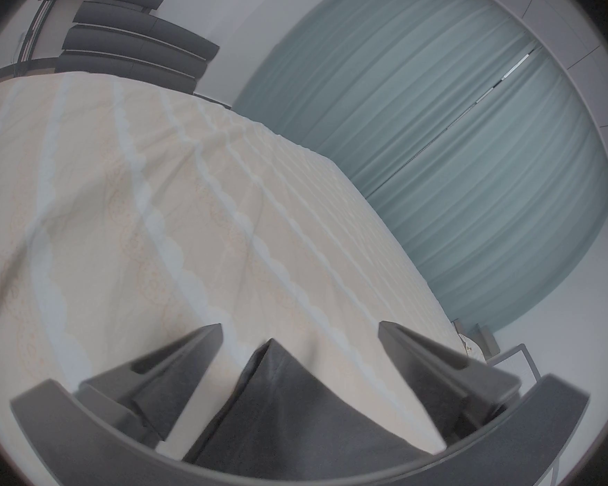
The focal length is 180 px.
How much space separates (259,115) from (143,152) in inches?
72.75

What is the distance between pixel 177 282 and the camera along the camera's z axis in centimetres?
9.3

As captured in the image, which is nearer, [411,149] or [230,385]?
[230,385]

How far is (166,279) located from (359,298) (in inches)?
8.97

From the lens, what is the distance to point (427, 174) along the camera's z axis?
1.040m

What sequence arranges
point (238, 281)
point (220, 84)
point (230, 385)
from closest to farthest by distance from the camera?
point (230, 385) < point (238, 281) < point (220, 84)

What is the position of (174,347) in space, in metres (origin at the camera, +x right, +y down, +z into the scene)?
(-0.055, 0.045, 0.060)

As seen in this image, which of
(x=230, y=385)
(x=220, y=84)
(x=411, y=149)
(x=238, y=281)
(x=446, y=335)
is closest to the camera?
(x=230, y=385)

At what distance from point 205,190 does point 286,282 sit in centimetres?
11.6

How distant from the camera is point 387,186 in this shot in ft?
3.860

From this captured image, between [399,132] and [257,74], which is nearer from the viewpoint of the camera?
[399,132]

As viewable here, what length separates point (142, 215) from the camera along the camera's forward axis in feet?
0.314

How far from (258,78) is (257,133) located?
175.5 centimetres

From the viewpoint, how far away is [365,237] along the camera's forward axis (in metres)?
0.468

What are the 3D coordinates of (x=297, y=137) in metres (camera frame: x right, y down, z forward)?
(-0.054, -0.893, 1.395)

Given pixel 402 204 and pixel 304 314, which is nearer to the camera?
pixel 304 314

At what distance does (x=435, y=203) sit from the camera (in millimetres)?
1065

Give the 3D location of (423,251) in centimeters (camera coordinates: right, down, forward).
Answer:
(86.7, 6.8, 117.5)

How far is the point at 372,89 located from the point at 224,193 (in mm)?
1502

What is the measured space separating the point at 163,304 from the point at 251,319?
58 millimetres

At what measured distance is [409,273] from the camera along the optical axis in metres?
0.662

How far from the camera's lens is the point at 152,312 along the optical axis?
0.074 metres

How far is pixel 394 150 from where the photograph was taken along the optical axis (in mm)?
1096
